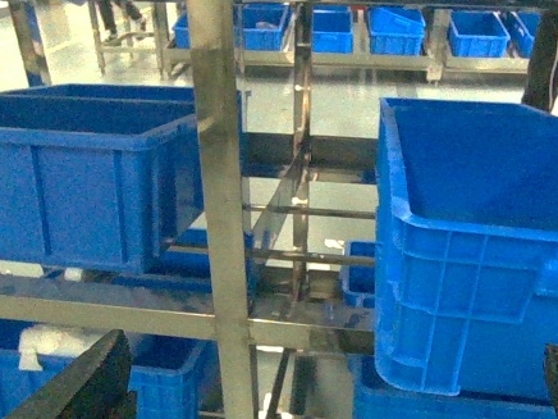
For this image, determine the depth of the spot at pixel <481, 230>. Use centimeters. No need to be exact. Answer in JSON. Answer: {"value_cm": 36}
How much distance lies between the spot at pixel <196, 317> and the spot at pixel <76, 246>, point to point? Use centimeters. No need to be exact. Answer in JSON. Answer: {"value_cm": 18}
Taking 200 cm as the threshold, is the spot at pixel <456, 205> beyond it from the camera? Answer in JSON. Answer: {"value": false}
